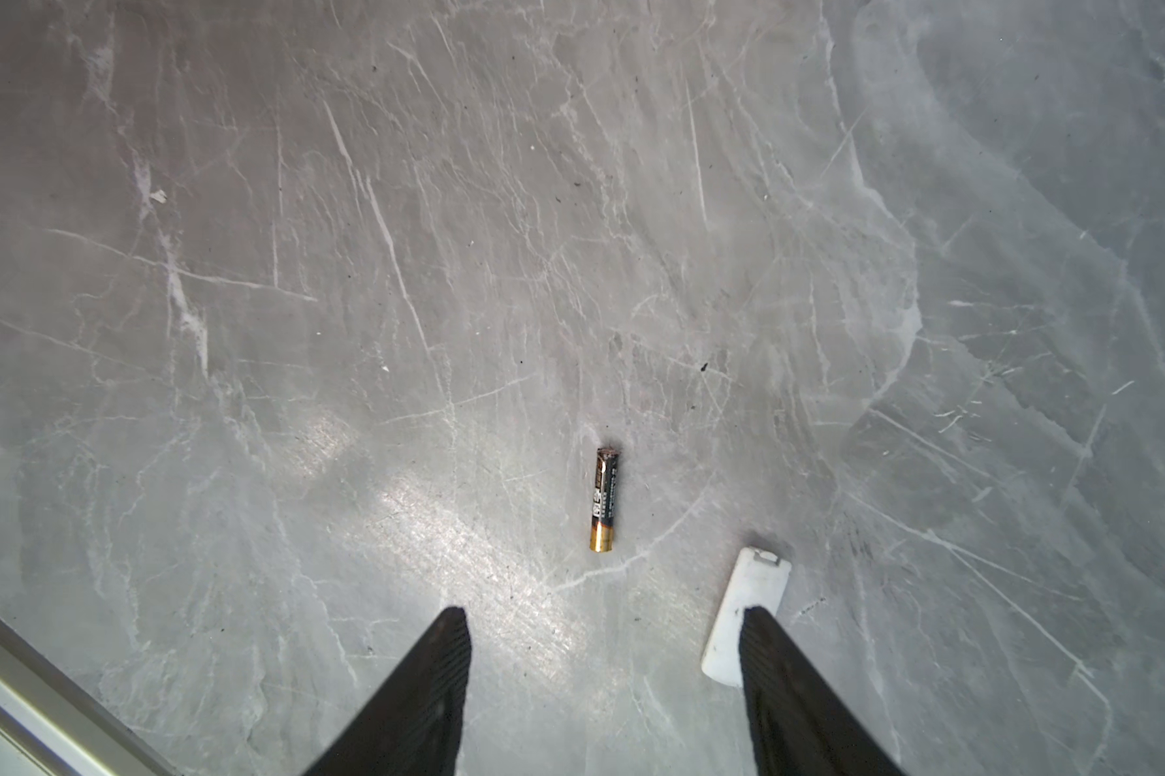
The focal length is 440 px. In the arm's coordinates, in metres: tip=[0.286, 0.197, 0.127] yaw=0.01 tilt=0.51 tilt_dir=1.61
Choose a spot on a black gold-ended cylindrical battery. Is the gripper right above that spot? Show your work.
Black gold-ended cylindrical battery: pixel (607, 455)
Spot straight below the gripper: (611, 507)
Gap right in the picture ≈ -0.002 m
Gap up in the picture ≈ 0.022 m
Picture right, in the arm's axes = (cos(yaw), sin(yaw)) = (cos(0.01), sin(0.01)) = (1.000, 0.010)
Picture up, in the arm's axes = (-sin(yaw), cos(yaw)) = (-0.010, 1.000)
Move = gap right × picture right + gap up × picture up = -0.002 × (1.000, 0.010) + 0.022 × (-0.010, 1.000) = (-0.002, 0.022) m
New position = tip + move = (0.286, 0.197) + (-0.002, 0.022) = (0.284, 0.219) m
Length of the move = √((-0.002)² + 0.022²) = 0.022 m
Lined up (within 0.02 m)? 0.022 ≥ 0.02, so no
